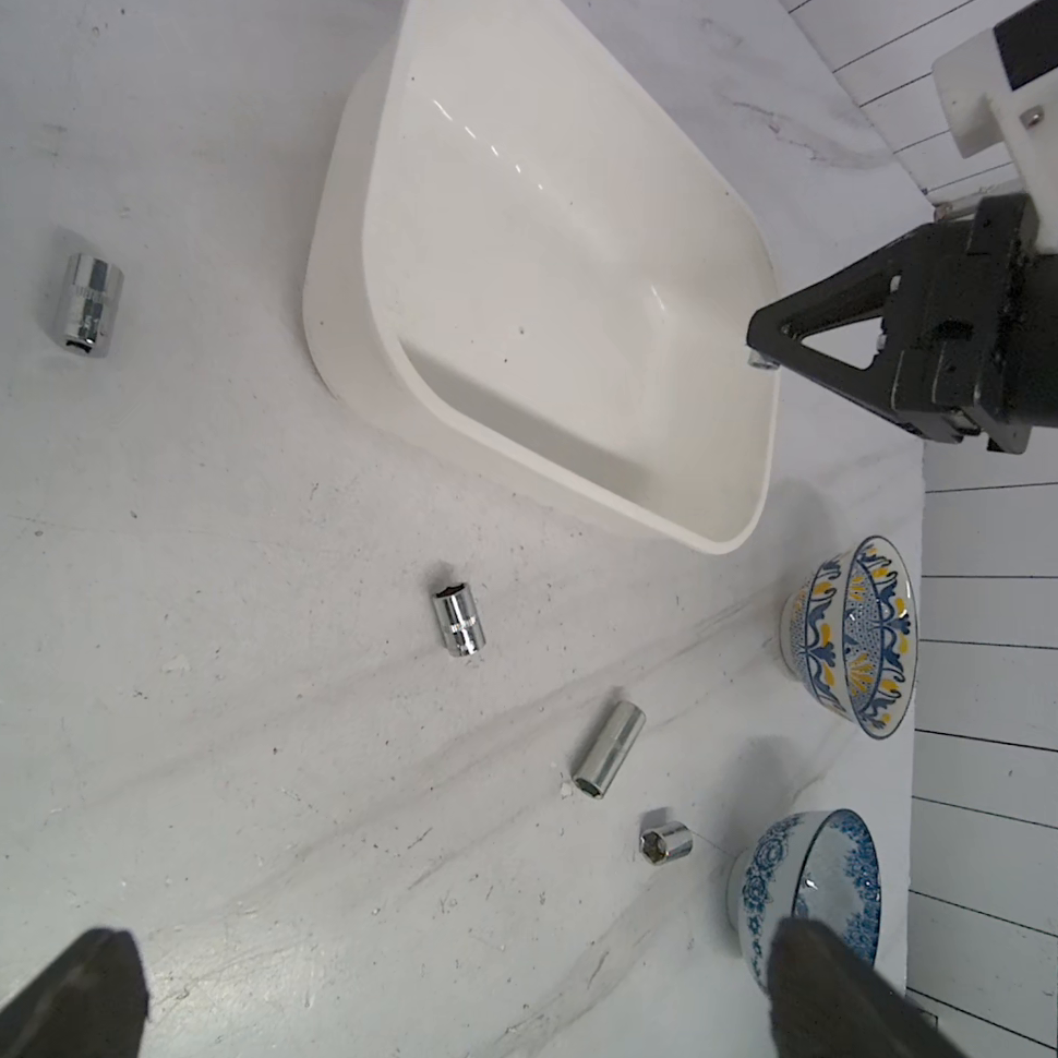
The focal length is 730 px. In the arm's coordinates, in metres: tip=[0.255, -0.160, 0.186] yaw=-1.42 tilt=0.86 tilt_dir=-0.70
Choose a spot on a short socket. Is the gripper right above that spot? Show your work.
Short socket: at (452, 603)
Where the gripper would land: (53, 732)
Error right in the picture ≈ 0.157 m
Error up in the picture ≈ 0.033 m
Picture right, in the arm's axes = (cos(yaw), sin(yaw)) = (cos(-1.42), sin(-1.42)) = (0.150, -0.989)
Picture up, in the arm's axes = (-sin(yaw), cos(yaw)) = (0.989, 0.150)
Move = error right · picture right + error up · picture up = 0.157 · (0.150, -0.989) + 0.033 · (0.989, 0.150) = (0.056, -0.150) m
Target = tip + move = (0.255, -0.160) + (0.056, -0.150) = (0.311, -0.310) m
Length of the move = √(0.056² + (-0.150)²) = 0.160 m
Lined up (within 0.02 m)? 0.160 ≥ 0.02, so no
